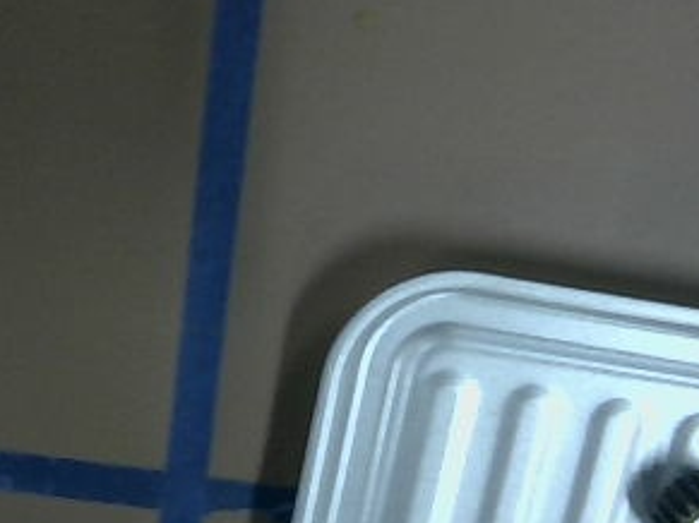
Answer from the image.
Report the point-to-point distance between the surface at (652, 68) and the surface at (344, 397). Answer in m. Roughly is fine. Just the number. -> 0.10
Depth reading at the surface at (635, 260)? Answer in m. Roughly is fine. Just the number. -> 0.25
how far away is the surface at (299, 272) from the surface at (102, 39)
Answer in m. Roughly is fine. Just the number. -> 0.06
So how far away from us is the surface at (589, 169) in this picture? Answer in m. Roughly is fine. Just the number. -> 0.24
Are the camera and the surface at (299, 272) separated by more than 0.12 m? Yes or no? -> Yes
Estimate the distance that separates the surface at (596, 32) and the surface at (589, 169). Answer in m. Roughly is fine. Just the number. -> 0.03
